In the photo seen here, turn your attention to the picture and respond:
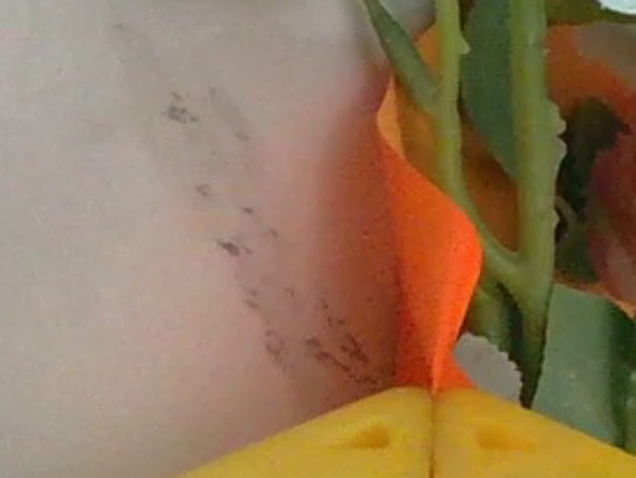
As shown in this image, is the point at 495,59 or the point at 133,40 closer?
the point at 133,40

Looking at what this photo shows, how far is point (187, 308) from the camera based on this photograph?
9.1 cm

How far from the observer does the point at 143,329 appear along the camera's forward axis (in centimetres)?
8.7

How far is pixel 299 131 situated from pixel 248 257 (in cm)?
1.6

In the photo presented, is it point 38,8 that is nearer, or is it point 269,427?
point 38,8

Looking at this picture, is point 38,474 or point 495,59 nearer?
point 38,474

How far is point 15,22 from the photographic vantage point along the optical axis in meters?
0.07

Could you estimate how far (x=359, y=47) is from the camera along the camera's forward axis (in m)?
0.11

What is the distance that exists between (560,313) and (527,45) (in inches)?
1.29

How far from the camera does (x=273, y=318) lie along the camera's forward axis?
100 millimetres

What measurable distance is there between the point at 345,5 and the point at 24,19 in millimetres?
44

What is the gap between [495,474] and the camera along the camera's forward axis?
0.241ft

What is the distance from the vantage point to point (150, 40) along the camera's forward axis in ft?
0.28

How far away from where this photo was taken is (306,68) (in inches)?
4.07

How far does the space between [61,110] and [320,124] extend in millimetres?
35

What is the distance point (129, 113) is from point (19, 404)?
2.6 cm

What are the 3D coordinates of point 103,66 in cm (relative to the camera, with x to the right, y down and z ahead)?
(-1.9, -1.5, 8.2)

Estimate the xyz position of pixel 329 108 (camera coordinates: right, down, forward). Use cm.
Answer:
(0.1, -1.5, 10.7)

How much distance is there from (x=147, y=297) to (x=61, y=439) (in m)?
0.01

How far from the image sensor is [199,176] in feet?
0.30

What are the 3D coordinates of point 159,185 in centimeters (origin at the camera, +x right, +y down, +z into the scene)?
(-1.5, -0.5, 8.7)
